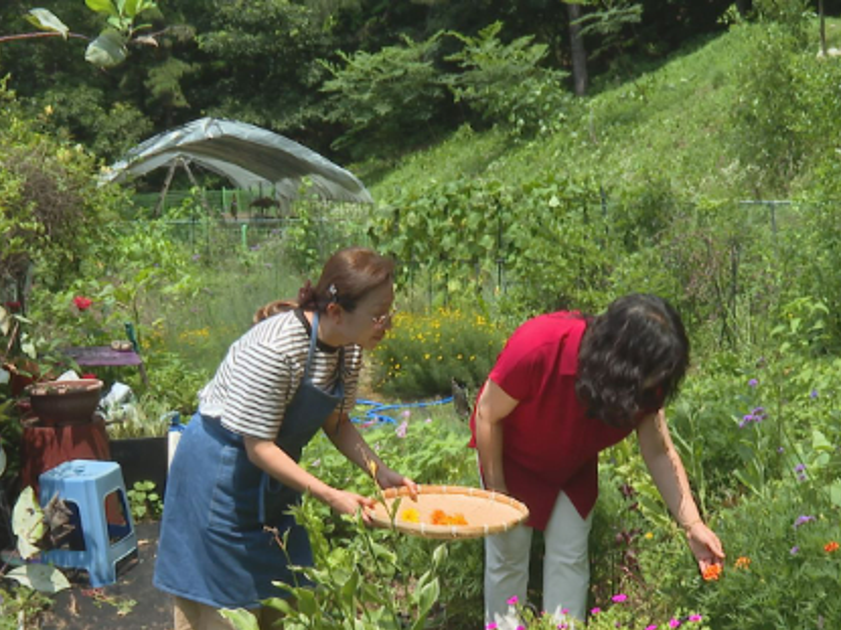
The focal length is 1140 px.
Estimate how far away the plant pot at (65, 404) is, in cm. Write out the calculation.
Edges: (28, 400), (101, 396)
Physical span ≈ 32.6 cm
Span in the image = √((101 − 28)² + (400 − 396)²) = 73 px
Distance = focal length × physical span / span in the image = 1140 × 32.6 / 73 = 509.1 cm
